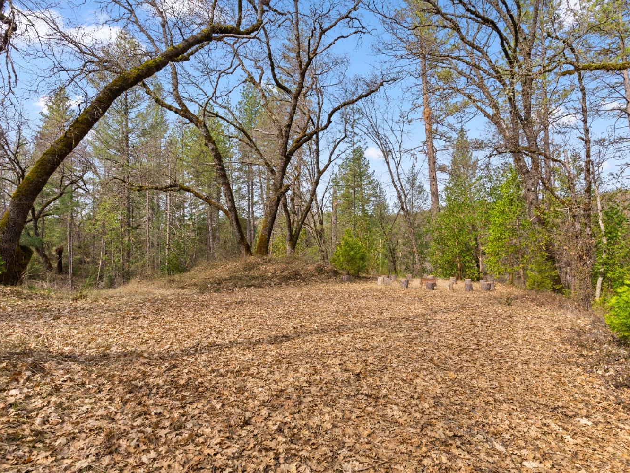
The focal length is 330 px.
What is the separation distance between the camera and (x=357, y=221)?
2152 cm

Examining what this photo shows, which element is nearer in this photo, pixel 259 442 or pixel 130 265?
pixel 259 442

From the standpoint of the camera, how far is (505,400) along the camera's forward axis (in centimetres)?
342

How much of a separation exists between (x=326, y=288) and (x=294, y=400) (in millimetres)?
7088

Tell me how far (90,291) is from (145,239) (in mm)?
11347

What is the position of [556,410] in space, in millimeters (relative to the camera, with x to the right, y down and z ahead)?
(2463, 1771, 3285)

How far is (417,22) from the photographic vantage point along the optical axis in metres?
10.5

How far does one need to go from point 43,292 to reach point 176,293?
2.64m

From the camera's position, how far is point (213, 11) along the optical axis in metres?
8.38

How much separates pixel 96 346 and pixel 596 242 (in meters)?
9.34

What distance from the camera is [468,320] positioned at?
633 centimetres

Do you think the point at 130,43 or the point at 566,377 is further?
the point at 130,43

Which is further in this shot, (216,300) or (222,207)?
(222,207)

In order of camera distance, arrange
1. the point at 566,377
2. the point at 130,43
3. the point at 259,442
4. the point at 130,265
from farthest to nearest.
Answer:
the point at 130,265
the point at 130,43
the point at 566,377
the point at 259,442

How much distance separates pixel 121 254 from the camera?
16.8m

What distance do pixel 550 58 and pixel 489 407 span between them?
613 centimetres

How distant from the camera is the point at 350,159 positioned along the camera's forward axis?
23.1m

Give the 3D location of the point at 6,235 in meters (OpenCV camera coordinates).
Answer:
(-6.06, -0.02, 6.74)

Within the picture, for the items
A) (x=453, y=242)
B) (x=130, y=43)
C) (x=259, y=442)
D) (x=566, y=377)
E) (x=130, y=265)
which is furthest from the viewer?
(x=130, y=265)

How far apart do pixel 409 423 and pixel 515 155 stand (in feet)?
29.4

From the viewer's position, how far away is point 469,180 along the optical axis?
17.0 meters

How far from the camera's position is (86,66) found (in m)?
5.81

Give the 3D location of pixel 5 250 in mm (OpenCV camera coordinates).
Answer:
(-6079, 282, 6735)
